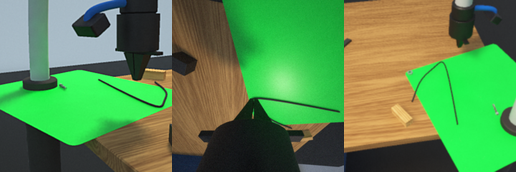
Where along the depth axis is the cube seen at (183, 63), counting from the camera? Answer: 13.0cm
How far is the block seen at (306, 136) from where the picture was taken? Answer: 28.2cm
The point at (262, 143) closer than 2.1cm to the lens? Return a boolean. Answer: false
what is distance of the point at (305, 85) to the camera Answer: 18.0cm
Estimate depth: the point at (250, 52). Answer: 14.4cm
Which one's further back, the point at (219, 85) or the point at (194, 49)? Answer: the point at (219, 85)
